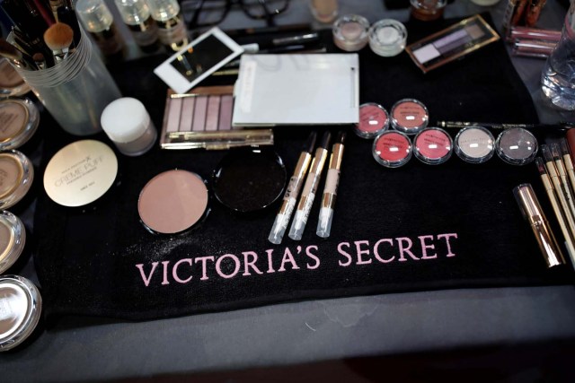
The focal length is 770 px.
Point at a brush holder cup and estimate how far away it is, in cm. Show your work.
Pixel: (75, 89)
Edge pixels: (59, 61), (99, 131)
Size in the image = sqrt((99 - 59)^2 + (131 - 61)^2) = 81 px
Physical size: about 8.1 cm
Distance = focal length * physical size / size in the image = 770 * 8.1 / 81 = 77.0 cm
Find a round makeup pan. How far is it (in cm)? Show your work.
Pixel: (249, 179)
Edge pixels: (214, 191), (285, 167)
Size in the image = sqrt((285 - 214)^2 + (191 - 167)^2) = 75 px
Physical size: about 7.6 cm
Distance = focal length * physical size / size in the image = 770 * 7.6 / 75 = 78.0 cm
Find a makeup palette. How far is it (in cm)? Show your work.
Pixel: (206, 122)
Edge pixels: (163, 115), (272, 134)
Size in the image = sqrt((272 - 163)^2 + (134 - 115)^2) = 111 px
Physical size: about 11.7 cm
Distance = focal length * physical size / size in the image = 770 * 11.7 / 111 = 81.2 cm
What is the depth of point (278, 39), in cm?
85.3
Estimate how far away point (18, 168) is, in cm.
79.8
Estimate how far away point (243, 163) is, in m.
0.800
